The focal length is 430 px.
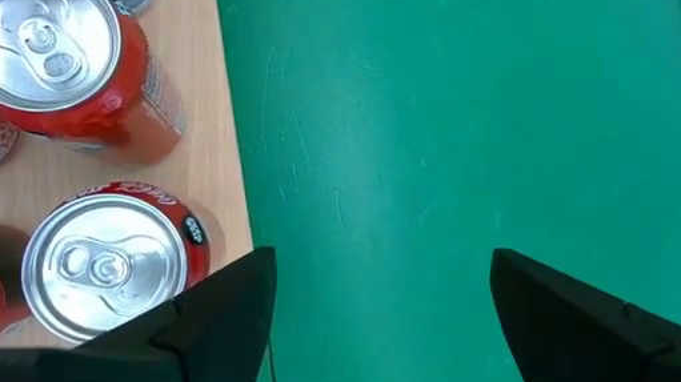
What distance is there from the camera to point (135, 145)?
22.0 centimetres

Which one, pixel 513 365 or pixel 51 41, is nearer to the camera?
pixel 51 41

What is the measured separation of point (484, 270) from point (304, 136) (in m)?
0.181

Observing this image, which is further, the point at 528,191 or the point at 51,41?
the point at 528,191

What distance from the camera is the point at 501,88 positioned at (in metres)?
0.371

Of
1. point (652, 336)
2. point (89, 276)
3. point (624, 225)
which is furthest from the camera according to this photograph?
point (624, 225)

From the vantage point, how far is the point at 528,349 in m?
0.089

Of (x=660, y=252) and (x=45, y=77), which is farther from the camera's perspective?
(x=660, y=252)

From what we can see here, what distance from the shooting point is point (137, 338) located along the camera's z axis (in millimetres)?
62

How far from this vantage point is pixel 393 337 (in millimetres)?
332

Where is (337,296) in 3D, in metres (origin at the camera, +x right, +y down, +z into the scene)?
(-0.002, 0.080, 0.328)

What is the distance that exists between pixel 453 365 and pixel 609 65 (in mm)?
304

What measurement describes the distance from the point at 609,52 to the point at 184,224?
16.16 inches

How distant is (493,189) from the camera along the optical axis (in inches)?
14.18

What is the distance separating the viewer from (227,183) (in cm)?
27.7

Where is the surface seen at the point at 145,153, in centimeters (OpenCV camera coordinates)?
(-10.9, -2.1, 24.2)

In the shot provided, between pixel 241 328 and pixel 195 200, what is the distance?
206 millimetres

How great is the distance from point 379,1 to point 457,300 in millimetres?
253

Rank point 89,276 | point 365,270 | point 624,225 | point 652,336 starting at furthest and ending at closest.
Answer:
1. point 624,225
2. point 365,270
3. point 89,276
4. point 652,336

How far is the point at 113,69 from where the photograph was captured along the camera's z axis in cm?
15.8

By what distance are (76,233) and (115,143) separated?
0.062 m

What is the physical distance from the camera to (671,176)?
0.394m

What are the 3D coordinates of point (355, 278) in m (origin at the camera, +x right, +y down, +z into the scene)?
(0.011, 0.067, 0.331)
